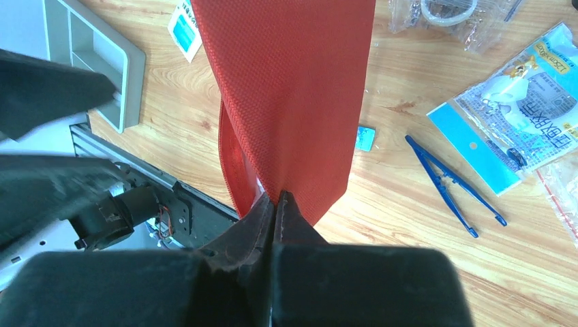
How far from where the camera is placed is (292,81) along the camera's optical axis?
0.12 m

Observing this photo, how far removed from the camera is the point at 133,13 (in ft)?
1.38

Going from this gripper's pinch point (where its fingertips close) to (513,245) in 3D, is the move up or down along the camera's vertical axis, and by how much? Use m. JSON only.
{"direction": "down", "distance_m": 0.053}

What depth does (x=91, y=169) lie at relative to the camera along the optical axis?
10.5 cm

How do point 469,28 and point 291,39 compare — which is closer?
point 291,39

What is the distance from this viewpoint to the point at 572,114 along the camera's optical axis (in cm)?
18.4

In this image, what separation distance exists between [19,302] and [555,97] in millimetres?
263

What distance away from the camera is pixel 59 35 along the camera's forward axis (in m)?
0.51

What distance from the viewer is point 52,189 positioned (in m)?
0.10

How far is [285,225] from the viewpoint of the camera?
0.10 metres

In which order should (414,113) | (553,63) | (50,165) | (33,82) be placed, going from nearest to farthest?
(50,165) → (33,82) → (553,63) → (414,113)

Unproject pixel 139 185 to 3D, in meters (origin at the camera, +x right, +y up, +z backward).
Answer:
(-0.280, -0.045, -0.556)

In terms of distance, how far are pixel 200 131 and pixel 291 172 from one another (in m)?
0.31

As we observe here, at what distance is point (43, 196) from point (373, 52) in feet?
0.82

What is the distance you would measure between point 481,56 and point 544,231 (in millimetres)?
147

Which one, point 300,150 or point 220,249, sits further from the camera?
point 300,150

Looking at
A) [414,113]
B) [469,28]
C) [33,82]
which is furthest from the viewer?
[414,113]

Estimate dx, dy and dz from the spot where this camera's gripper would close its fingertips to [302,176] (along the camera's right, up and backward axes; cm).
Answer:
(1.5, 1.0, -0.9)

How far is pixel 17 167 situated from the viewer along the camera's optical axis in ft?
0.30

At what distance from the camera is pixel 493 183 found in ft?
0.69

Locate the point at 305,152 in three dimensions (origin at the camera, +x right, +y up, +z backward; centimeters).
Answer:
(1.0, 0.5, -15.2)

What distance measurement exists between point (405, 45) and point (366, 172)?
123 mm

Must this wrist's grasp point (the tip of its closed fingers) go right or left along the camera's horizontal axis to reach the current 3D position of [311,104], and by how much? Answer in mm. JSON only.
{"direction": "right", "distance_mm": 19}

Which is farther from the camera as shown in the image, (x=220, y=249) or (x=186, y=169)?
(x=186, y=169)

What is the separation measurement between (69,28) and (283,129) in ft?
1.80

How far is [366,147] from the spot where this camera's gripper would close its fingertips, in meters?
0.17

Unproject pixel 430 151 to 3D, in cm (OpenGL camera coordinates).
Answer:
(12.8, 0.9, -25.8)
